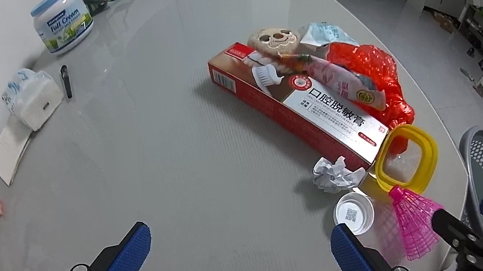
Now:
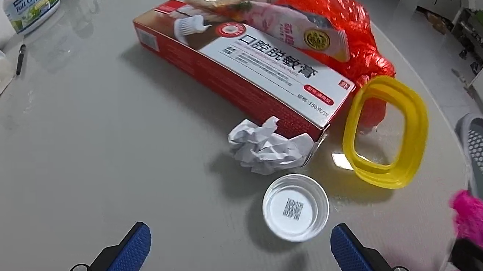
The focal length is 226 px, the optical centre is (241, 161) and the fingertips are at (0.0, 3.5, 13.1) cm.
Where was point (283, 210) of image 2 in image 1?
[345, 216]
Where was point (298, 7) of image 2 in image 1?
[347, 61]
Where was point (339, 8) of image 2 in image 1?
[376, 64]
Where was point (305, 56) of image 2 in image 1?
[355, 107]
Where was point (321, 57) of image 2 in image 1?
[366, 107]
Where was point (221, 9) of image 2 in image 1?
[286, 59]
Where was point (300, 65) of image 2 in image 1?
[354, 115]
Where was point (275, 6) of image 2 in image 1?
[333, 65]
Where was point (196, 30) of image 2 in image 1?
[273, 81]
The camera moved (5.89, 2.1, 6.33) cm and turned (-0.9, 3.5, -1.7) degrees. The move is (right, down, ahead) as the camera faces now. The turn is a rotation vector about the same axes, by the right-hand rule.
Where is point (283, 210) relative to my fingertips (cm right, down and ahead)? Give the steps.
Match in image 1: (345, 216)
Lens distortion: too large to triangulate
Depth ≈ 13.4 cm
Right of the camera = (x - centre x) * depth / focal length = (283 - 241) * 13.4 / 226 = 2.5 cm
Down from the camera = (y - centre y) * depth / focal length = (210 - 161) * 13.4 / 226 = 2.9 cm
Offset = (right, down, depth) - fingertips = (2.5, 2.9, 13.4) - (0.0, 3.5, 13.1) = (2.5, -0.6, 0.3) cm
Would closing now pinch that exact spot? maybe
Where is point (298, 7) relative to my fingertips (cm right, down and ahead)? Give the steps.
Match in image 1: (347, 61)
Lens distortion: too large to triangulate
Depth ≈ 15.2 cm
Right of the camera ≈ 4.8 cm
Down from the camera ≈ -13.0 cm
Offset = (right, down, depth) - fingertips = (4.8, -13.0, 15.2) - (0.0, 3.5, 13.1) = (4.8, -16.5, 2.1) cm
Would closing now pinch that exact spot? no
